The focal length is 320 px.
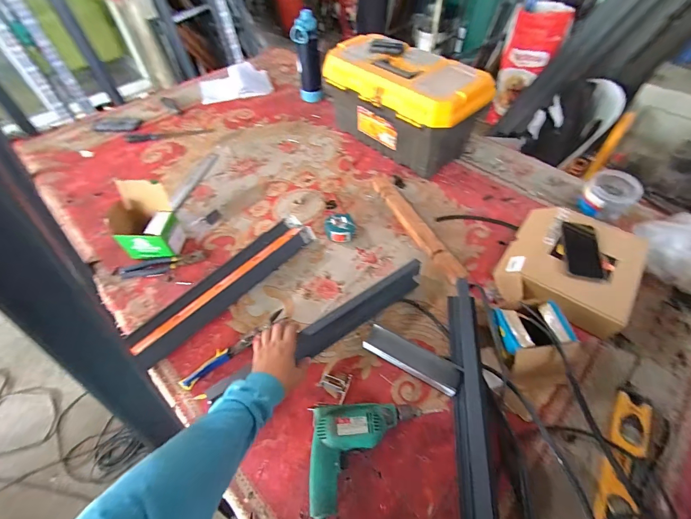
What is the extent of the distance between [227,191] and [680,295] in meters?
1.205

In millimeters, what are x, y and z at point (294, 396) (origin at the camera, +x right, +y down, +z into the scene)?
(-99, 264, 612)

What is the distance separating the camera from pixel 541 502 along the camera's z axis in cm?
52.1

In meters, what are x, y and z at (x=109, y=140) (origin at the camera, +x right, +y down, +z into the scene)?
(-0.852, -0.429, 1.143)

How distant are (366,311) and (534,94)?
1568 millimetres

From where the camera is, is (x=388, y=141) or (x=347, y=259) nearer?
(x=347, y=259)

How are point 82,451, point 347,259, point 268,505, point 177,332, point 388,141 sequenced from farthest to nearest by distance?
point 82,451 → point 388,141 → point 347,259 → point 177,332 → point 268,505

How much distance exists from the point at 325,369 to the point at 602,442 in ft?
1.638

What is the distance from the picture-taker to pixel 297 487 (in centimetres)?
53.2

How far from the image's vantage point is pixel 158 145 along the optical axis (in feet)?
3.764

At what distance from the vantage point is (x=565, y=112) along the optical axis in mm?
1313

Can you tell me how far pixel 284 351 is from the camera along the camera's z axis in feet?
1.731

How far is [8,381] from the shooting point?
1354 millimetres

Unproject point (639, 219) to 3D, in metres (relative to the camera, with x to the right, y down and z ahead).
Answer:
(0.795, -0.107, 0.853)

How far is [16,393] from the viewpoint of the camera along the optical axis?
1.375 meters

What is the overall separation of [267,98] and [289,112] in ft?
0.387

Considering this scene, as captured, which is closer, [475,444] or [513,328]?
[475,444]

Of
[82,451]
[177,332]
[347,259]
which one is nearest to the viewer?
[177,332]

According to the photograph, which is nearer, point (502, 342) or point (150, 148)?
point (502, 342)

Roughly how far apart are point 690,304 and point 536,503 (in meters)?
0.591

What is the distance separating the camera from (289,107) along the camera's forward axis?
1325mm

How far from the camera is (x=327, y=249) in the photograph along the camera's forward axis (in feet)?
2.727

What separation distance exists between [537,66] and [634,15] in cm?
95.6
